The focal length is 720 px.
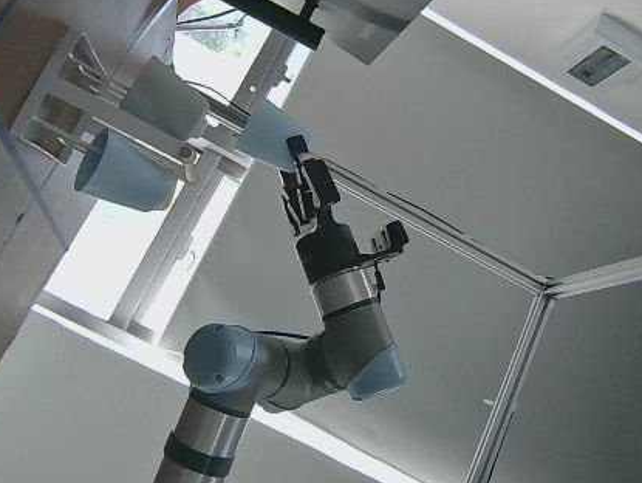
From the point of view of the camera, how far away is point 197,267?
259.0 centimetres

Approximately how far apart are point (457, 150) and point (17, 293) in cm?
208.1

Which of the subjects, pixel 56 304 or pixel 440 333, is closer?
pixel 56 304

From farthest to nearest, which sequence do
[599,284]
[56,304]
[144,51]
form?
[56,304] → [599,284] → [144,51]

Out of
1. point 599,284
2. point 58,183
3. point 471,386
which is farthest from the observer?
point 471,386

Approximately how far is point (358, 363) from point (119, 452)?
174.3 cm

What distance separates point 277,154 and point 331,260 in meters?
0.15

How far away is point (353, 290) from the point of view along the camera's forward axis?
0.89 meters

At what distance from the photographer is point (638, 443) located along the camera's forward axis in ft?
9.46

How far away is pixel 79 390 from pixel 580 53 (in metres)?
2.13

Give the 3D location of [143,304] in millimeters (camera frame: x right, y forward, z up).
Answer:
(-670, 2717, -236)

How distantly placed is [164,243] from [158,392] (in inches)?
23.85

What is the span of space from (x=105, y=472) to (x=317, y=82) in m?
1.62

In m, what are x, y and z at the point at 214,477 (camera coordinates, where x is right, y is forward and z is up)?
(-0.117, 0.790, -0.259)

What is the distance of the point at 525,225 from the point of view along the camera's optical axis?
291.1cm

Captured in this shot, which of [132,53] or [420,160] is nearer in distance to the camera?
[132,53]

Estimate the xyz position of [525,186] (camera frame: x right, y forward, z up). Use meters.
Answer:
(0.833, 2.929, 0.224)

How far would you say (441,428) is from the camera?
8.711 ft

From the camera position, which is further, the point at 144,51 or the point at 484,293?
the point at 484,293

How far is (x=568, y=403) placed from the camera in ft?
9.33

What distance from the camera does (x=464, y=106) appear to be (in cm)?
292.5

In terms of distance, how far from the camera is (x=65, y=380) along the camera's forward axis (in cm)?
237.0

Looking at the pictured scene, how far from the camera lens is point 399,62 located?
290.2 cm
